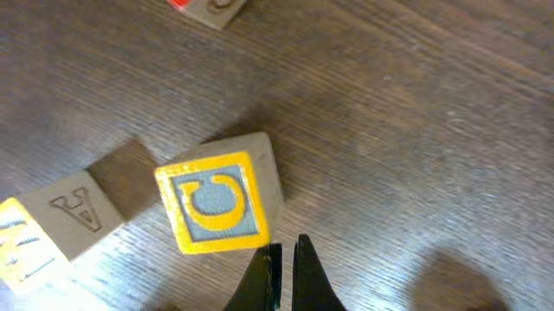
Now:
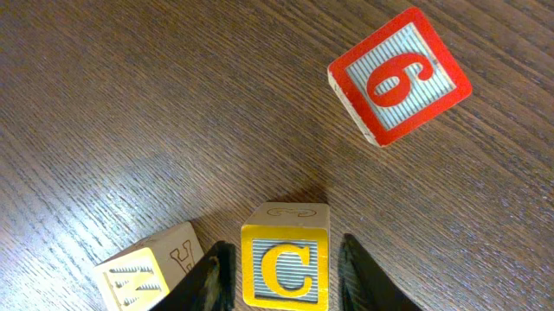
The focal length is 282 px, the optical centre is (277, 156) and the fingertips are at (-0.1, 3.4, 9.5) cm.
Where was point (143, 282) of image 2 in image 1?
[19, 235]
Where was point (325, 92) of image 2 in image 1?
out of view
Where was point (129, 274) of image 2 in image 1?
[4, 230]
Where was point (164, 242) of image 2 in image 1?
[39, 191]
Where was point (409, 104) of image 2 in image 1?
out of view
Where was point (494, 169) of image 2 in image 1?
[358, 28]
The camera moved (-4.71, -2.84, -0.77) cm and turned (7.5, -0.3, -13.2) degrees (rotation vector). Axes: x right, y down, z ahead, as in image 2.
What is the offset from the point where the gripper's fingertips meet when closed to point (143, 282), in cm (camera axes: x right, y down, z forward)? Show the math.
In image 1: (19, 235)
Lens distortion: small
Without the rotation = (19, 235) rotated by (-7.5, 0.3, 13.2) degrees = (-2, 212)
Parallax in x = -2 − 143 = -145 px
Pixels from centre = -2 − 277 = -279 px
Depth = (focal length × move right − pixels from centre × move ahead) / parallax = (282 × (-4.71) − (-279) × (-0.77)) / (-145) = (-1328.22 − 214.83) / (-145) = -1543.05 / (-145) = 10.6 cm
Right of the camera = (x − centre x) × depth / focal length = (143 − 277) × 10.6 / 282 = -5.0 cm
Down from the camera = (y − centre y) × depth / focal length = (282 − 156) × 10.6 / 282 = 4.7 cm
Offset = (right, down, depth) − fingertips = (-5.0, 4.7, 10.6) − (-0.1, 3.4, 9.5) = (-4.9, 1.3, 1.1) cm
If I closed now, would that point be between the fingertips? no
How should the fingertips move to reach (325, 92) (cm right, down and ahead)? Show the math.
In image 1: out of view, so can't triangulate
Depth ≈ 11.6 cm
Right of the camera = (x − centre x) × depth / focal length = (325 − 277) × 11.6 / 282 = 2.0 cm
Down from the camera = (y − centre y) × depth / focal length = (92 − 156) × 11.6 / 282 = -2.6 cm
Offset = (right, down, depth) − fingertips = (2.0, -2.6, 11.6) − (-0.1, 3.4, 9.5) = (2.1, -6.0, 2.1) cm
If I closed now, would that point be between the fingertips? no
